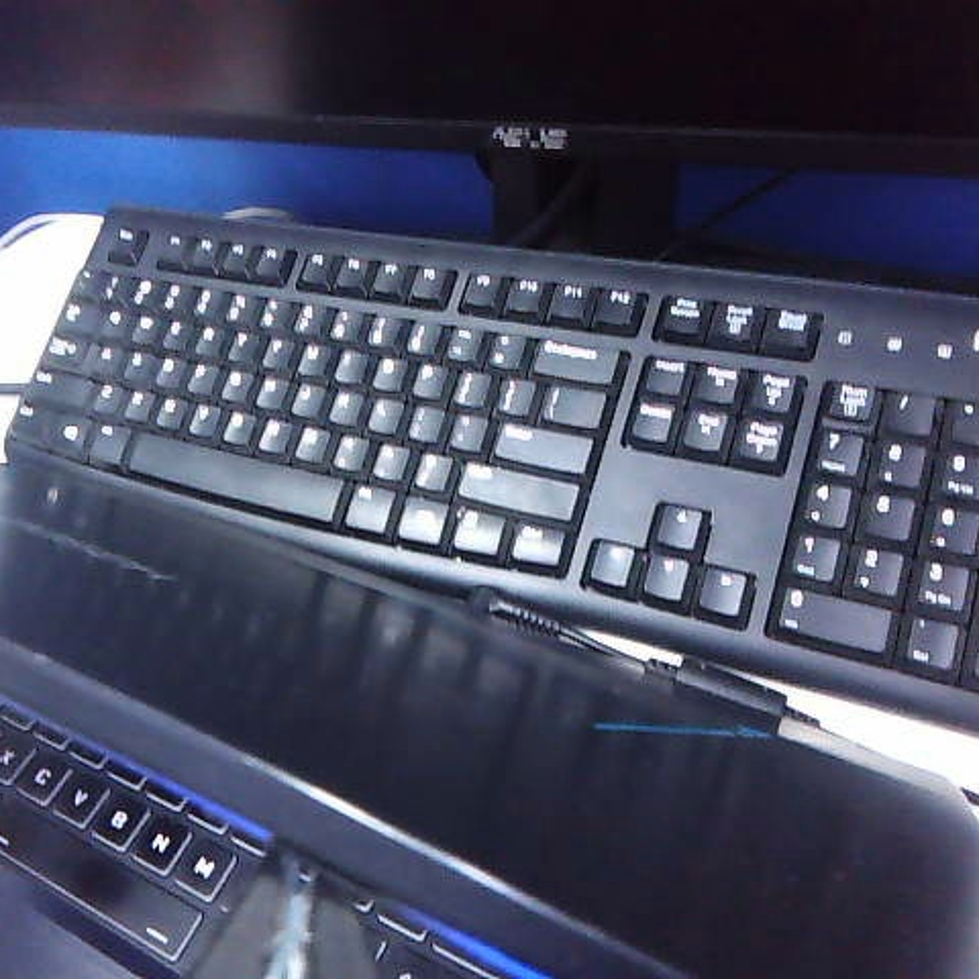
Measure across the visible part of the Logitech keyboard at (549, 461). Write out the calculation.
Physical span ≈ 14.3 cm
Edge pixels: (514, 596), (602, 259)
Apparent span = sqrt((602 - 514)^2 + (596 - 259)^2) = 348 px
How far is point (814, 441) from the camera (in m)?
0.327
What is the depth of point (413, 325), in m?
0.398
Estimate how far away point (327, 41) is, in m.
0.327
